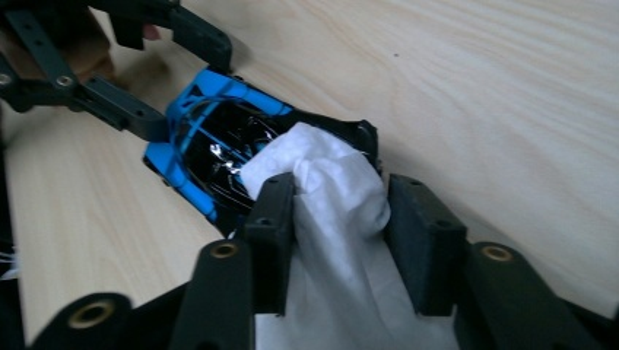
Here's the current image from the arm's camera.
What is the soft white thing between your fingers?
A crumpled wipe or cloth
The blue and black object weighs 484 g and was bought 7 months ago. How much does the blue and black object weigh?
The blue and black object weighs 484 g.
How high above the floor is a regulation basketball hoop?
A regulation basketball hoop is about 3.05 metres (10 feet) above the floor.
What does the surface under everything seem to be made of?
Light wood or wood-look laminate
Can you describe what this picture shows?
Black gripper fingers hold a crumpled white wipe against a blue and black object on a pale tabletop, with another black gripper at the upper left.
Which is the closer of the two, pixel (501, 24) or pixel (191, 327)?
pixel (191, 327)
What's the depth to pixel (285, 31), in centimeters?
about 19.8cm
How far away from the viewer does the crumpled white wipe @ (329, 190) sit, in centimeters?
about 8.5cm
